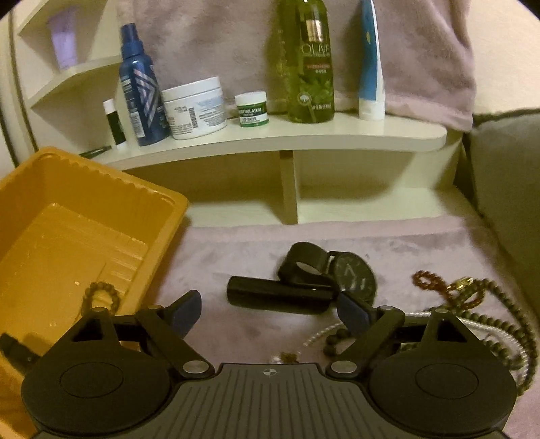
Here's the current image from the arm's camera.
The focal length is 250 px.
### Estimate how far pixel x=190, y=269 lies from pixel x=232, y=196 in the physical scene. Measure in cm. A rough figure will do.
~14 cm.

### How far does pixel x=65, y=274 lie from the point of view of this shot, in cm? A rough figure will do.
~19 cm.

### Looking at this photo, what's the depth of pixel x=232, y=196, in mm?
~331 mm.

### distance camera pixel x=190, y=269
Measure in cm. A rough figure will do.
~23 cm.

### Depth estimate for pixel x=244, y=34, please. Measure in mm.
~202 mm.

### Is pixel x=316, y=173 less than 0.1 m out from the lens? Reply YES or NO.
NO.

